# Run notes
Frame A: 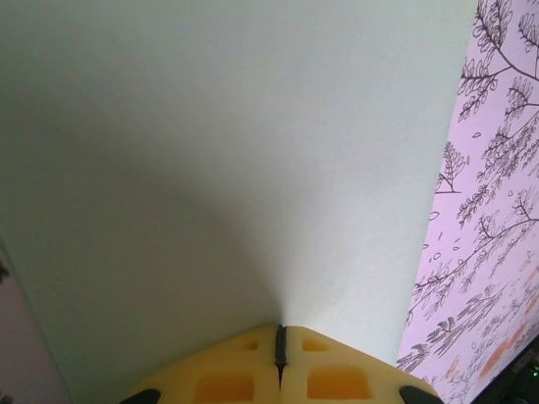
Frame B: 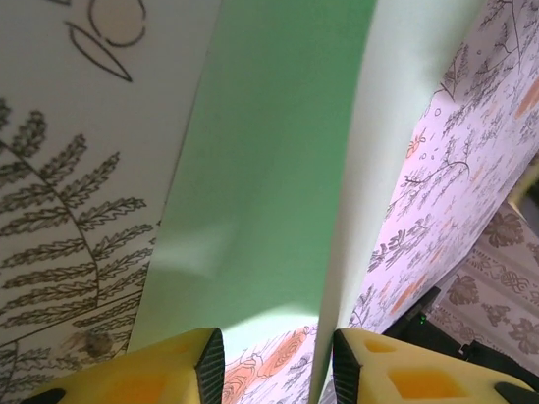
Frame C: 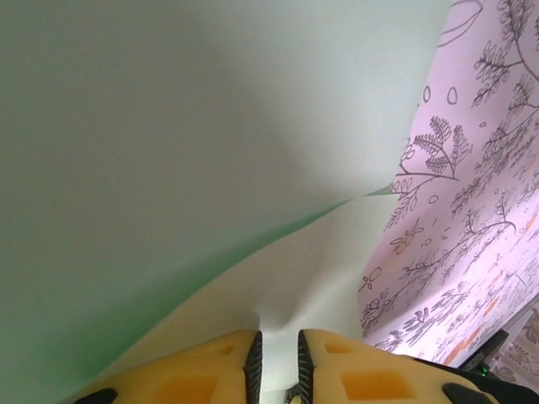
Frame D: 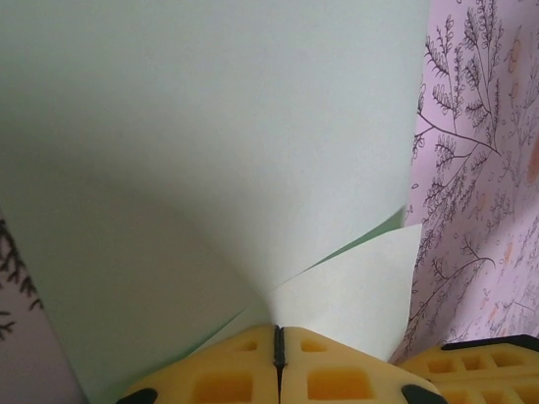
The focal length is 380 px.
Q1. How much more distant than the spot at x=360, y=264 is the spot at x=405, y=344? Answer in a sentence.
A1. Subtracting the depth of the spot at x=360, y=264 from that of the spot at x=405, y=344 gives 4.8cm.

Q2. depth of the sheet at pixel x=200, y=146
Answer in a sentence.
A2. In this image, the depth of the sheet at pixel x=200, y=146 is roughly 6.6cm.

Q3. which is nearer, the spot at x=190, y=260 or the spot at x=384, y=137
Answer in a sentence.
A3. Of the two, the spot at x=190, y=260 and the spot at x=384, y=137, the one nearest the camera is the spot at x=190, y=260.

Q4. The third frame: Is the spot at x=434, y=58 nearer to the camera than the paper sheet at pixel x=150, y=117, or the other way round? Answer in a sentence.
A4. Depth-wise, of the paper sheet at pixel x=150, y=117 and the spot at x=434, y=58, the nearer is the paper sheet at pixel x=150, y=117.

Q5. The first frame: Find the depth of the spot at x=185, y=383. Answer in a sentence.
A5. The image puts the spot at x=185, y=383 at a depth of 6.6cm.

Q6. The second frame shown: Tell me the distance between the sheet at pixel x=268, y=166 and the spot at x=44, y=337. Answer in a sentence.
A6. Going straight from the sheet at pixel x=268, y=166 to the spot at x=44, y=337 covers 5.4cm.

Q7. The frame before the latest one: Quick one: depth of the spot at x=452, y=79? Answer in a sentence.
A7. The spot at x=452, y=79 has a depth from the camera of 9.3cm.

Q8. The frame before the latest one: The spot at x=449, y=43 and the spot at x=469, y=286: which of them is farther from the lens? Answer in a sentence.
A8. As for the spot at x=449, y=43 and the spot at x=469, y=286, the farther away is the spot at x=469, y=286.

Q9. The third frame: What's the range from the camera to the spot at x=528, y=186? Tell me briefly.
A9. The spot at x=528, y=186 sits 19.6cm from the camera.

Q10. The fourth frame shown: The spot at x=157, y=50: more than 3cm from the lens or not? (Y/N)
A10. Y.

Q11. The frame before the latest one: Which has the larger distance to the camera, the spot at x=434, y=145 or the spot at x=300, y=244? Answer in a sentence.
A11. As for the spot at x=434, y=145 and the spot at x=300, y=244, the farther away is the spot at x=434, y=145.

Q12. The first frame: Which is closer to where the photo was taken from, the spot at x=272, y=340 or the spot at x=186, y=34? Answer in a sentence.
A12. Looking at the spot at x=272, y=340 and the spot at x=186, y=34, the camera sits closer to the spot at x=186, y=34.

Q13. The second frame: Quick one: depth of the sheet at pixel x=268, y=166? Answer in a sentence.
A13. The sheet at pixel x=268, y=166 has a depth from the camera of 8.6cm.

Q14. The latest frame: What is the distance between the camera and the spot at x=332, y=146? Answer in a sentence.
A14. The estimated depth of the spot at x=332, y=146 from the camera is 9.2cm.

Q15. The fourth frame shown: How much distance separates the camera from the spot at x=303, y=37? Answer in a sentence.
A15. Looking through the camera, the spot at x=303, y=37 is about 7.6cm away.

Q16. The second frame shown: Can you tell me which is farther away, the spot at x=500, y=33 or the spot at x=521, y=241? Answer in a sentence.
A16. Of the spot at x=500, y=33 and the spot at x=521, y=241, the one sitting further away is the spot at x=521, y=241.

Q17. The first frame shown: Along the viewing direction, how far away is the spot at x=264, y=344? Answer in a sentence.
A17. Looking through the camera, the spot at x=264, y=344 is about 8.0cm away.

